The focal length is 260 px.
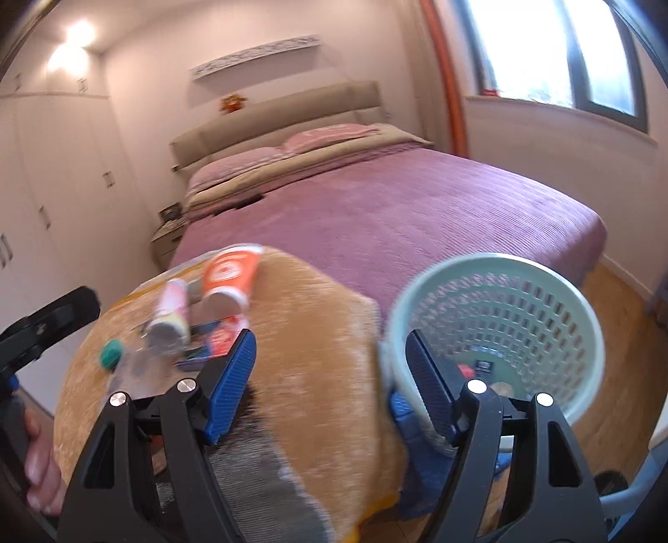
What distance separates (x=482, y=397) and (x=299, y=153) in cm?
171.9

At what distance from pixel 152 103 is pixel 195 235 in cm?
159.1

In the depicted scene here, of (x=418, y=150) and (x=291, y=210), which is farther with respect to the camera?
(x=418, y=150)

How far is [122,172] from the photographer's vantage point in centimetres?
154.2

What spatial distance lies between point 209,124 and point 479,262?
220.1 centimetres

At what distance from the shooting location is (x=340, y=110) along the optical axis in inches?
76.20

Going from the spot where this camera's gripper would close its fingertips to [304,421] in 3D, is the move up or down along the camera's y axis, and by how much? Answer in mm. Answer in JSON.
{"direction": "down", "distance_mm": 86}

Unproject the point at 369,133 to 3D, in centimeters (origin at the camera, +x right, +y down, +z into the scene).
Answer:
(25.5, -98.6, 164.3)

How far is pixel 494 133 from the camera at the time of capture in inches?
59.44

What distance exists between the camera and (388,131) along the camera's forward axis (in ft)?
5.477

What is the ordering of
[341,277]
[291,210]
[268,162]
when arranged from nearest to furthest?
[341,277]
[291,210]
[268,162]

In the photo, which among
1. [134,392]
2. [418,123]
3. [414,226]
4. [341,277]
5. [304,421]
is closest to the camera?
[304,421]

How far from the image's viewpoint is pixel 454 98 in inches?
65.00

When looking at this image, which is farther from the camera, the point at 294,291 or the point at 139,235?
the point at 139,235

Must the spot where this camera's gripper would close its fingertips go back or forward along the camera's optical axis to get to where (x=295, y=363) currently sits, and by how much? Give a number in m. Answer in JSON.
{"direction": "forward", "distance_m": 0.103}

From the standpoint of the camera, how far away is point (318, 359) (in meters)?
0.229

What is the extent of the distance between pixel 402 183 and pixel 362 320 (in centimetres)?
97.9

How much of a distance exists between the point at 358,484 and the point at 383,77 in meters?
2.796

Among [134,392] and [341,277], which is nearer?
[134,392]

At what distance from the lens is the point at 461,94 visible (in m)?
1.613

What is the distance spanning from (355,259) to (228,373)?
0.624 metres

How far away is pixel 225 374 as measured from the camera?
81 mm

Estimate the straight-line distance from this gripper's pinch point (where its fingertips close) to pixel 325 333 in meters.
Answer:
0.128

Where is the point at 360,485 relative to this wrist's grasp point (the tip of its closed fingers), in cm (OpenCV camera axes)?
(1.9, 12.7, 1.7)

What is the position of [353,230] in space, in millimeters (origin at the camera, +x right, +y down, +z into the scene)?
(65, -132, 827)

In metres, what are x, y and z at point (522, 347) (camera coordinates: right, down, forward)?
(0.308, 0.124, 0.322)

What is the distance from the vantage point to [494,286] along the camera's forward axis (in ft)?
1.073
